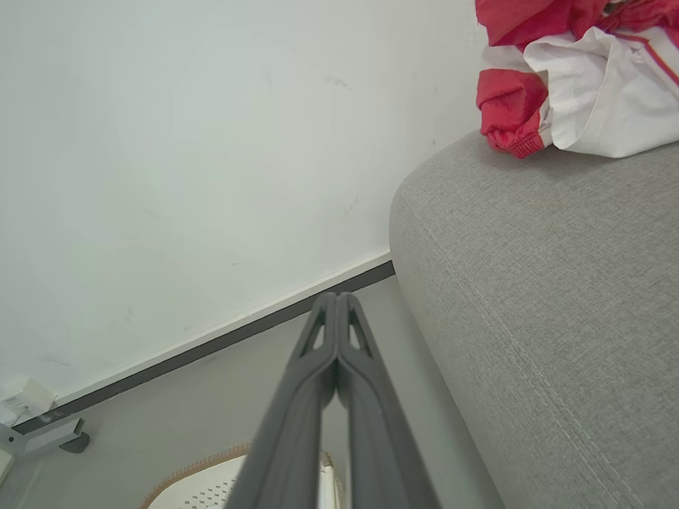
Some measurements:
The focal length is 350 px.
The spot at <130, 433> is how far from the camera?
0.781 meters

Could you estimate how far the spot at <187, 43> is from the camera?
0.553 meters

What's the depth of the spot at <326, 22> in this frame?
0.564 meters

